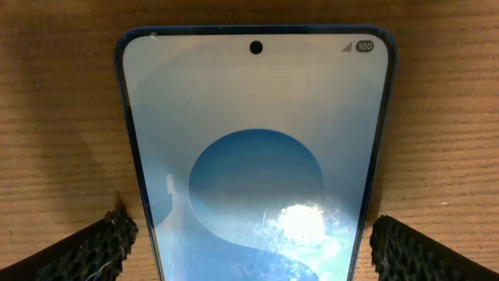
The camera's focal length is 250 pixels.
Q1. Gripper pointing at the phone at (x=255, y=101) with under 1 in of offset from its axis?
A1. nope

